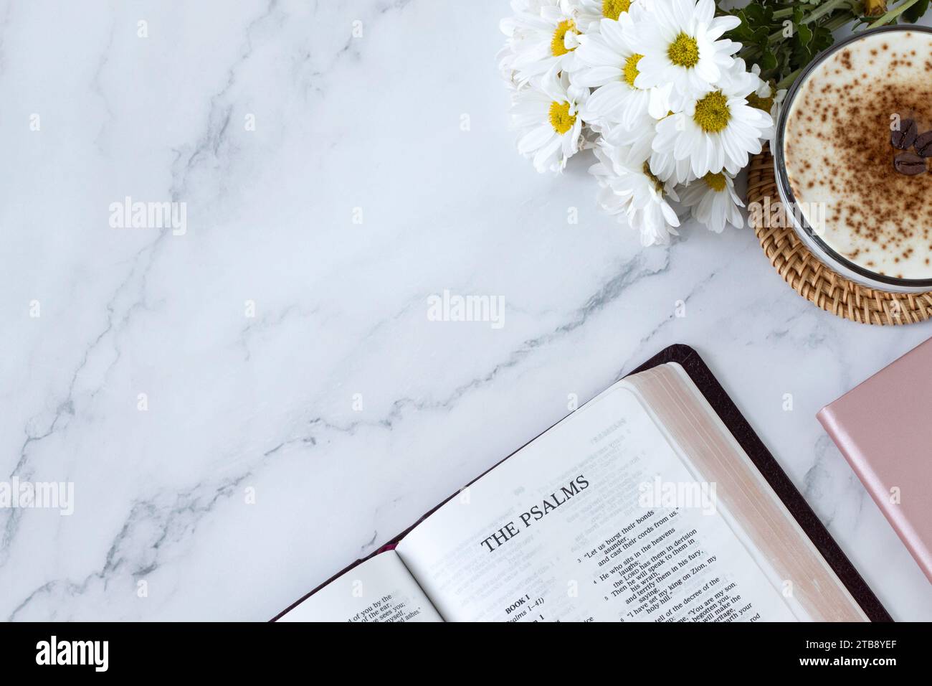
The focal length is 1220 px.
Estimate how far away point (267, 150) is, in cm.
51.2
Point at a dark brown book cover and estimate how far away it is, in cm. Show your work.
Pixel: (761, 465)
Edges: (289, 605), (802, 497)
Span in pixels = √((802 − 289)² + (605 − 497)²) = 524 px
Actual span ≈ 21.0 cm
Distance from the camera = focal length × actual span ÷ span in pixels = 1220 × 21.0 ÷ 524 = 48.9 cm
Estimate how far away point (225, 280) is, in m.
0.507
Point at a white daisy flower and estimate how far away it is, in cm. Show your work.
Pixel: (715, 127)
Edges: (673, 156), (758, 80)
Span in pixels = √((758 − 673)² + (156 − 80)²) = 114 px
Actual span ≈ 4.1 cm
Distance from the camera = focal length × actual span ÷ span in pixels = 1220 × 4.1 ÷ 114 = 43.9 cm
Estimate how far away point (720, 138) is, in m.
0.435
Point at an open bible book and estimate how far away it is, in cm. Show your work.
Pixel: (614, 527)
Edges: (282, 616), (804, 504)
Span in pixels = √((804 − 282)² + (616 − 504)²) = 534 px
Actual span ≈ 20.6 cm
Distance from the camera = focal length × actual span ÷ span in pixels = 1220 × 20.6 ÷ 534 = 47.1 cm
